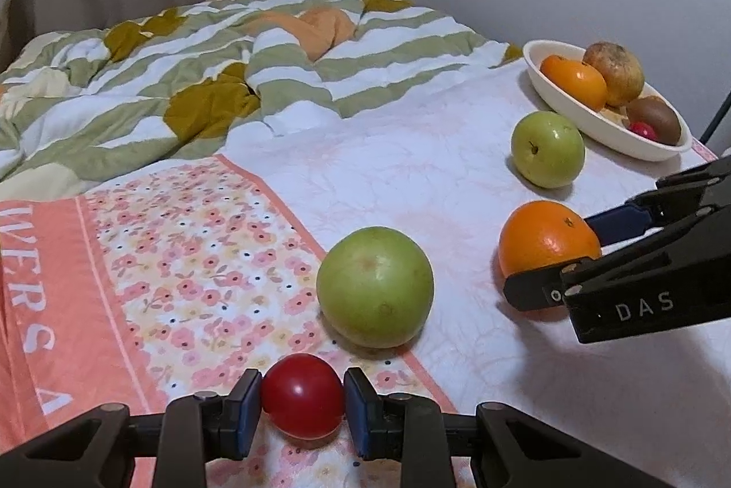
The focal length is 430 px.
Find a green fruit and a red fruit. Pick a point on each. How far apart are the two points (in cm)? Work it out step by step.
Green fruit: at (374, 282), depth ≈ 16.8 cm
Red fruit: at (301, 389), depth ≈ 14.4 cm
Gap across the image ≈ 4.6 cm
Depth gap = 16.8 − 14.4 = 2.4 cm
Total distance = √(gap across the image² + depth gap²) = √(4.6² + 2.4²) = 5.2 cm
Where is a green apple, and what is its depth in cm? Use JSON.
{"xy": [546, 145], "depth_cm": 23.4}
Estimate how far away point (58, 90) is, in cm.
71.3
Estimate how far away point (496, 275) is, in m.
0.220
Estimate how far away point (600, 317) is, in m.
0.117
